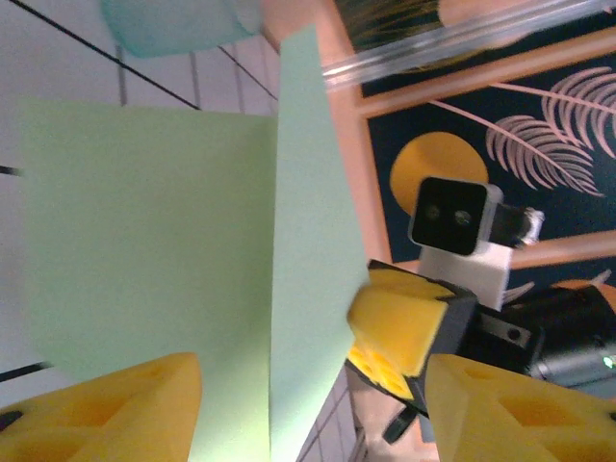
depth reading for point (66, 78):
0.235 m
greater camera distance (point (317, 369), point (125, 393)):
point (317, 369)
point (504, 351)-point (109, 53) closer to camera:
point (504, 351)
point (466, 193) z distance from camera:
0.214 m
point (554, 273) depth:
0.677 m
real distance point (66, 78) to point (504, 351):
0.301 m
